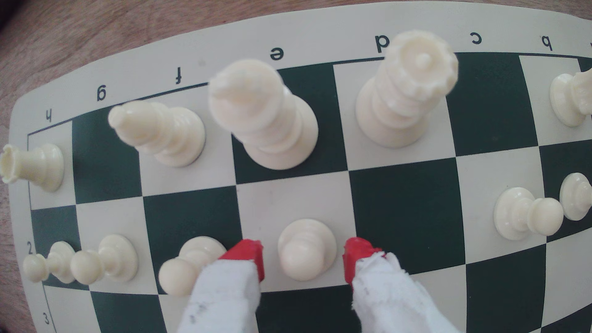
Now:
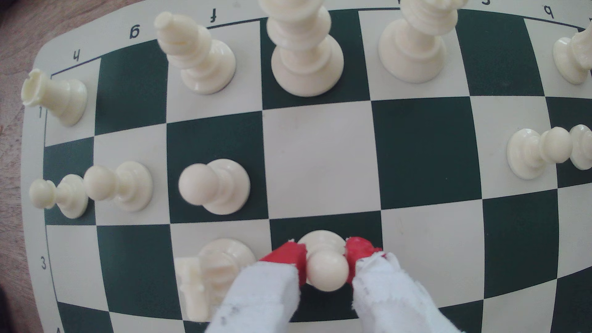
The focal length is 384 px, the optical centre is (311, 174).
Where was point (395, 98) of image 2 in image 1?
[375, 166]
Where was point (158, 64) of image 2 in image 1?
hidden
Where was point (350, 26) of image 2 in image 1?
[325, 83]
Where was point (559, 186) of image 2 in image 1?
[548, 240]
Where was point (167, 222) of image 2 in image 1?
[156, 293]
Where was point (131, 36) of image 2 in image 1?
[99, 98]
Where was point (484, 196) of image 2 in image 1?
[467, 261]
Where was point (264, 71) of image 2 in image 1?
[234, 141]
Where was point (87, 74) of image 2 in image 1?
[60, 137]
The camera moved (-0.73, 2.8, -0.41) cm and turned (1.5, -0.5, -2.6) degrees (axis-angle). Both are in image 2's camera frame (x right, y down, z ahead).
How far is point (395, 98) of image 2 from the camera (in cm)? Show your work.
Match in image 1: (375, 166)
Lens distortion: small
With the camera's turn undone = (375, 166) rotated by (-1.5, 0.5, 2.6) degrees = (379, 179)
Parallax in y = 179 - 98 = 81 px
Pixels from centre = 179 - 174 = 5 px
Depth = (focal length * move down - pixels from centre * move ahead) / parallax = (384 * 2.8 - 5 * (-0.41)) / 81 = (1075.2 - (-2.05)) / 81 = 1077.25 / 81 = 13.3 cm
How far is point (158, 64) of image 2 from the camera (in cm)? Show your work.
Match in image 1: hidden, so can't triangulate
Estimated depth ~ 13.6 cm
